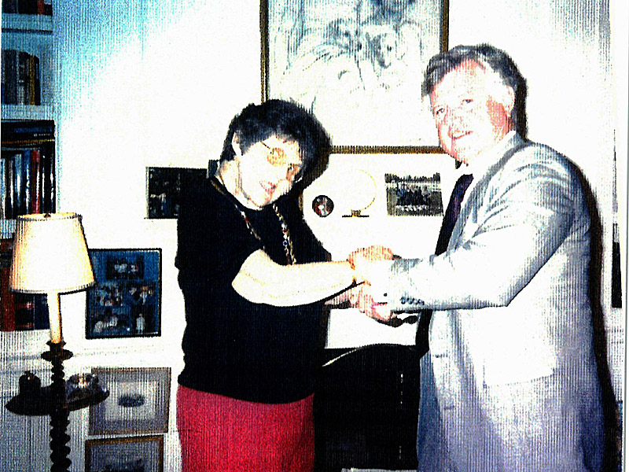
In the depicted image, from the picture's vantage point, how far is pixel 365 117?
139cm

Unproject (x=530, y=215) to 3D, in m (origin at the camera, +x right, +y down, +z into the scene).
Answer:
(0.51, -0.05, 1.33)

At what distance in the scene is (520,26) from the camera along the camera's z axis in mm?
1417

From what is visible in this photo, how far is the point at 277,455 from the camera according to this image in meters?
1.38

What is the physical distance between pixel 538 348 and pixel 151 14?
121 cm

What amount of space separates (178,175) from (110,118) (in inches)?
7.7

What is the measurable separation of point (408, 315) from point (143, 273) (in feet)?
2.15

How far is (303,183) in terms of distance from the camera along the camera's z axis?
4.51 feet

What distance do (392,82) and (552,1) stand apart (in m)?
0.47

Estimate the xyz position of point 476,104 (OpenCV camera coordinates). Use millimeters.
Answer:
(401, -327, 1404)

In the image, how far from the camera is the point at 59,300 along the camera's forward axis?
128 cm

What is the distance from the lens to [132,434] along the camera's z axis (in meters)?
1.37

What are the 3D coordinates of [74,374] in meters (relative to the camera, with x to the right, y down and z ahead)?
(-0.56, 0.32, 1.32)

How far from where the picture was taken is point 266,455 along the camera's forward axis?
138 cm

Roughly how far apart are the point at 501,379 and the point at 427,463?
0.93 feet

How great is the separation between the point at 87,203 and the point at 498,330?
1005mm

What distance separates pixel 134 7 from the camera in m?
1.30

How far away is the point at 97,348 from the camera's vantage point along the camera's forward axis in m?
1.33
